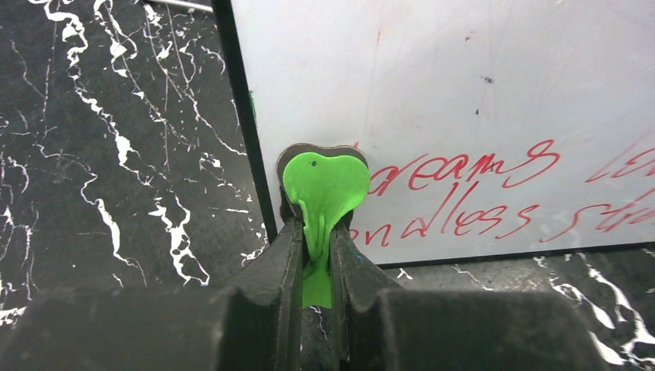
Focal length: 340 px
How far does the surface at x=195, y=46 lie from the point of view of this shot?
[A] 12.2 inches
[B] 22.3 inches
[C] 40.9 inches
[A]
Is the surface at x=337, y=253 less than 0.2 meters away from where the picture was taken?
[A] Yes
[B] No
[A]
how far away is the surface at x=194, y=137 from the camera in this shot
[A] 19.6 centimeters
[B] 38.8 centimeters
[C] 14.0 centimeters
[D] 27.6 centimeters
[D]
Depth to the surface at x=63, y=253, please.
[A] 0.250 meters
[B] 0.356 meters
[A]
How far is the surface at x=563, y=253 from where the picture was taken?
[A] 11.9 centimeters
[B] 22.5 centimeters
[B]
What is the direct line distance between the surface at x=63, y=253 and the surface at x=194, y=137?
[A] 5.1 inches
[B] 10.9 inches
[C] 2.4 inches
[A]
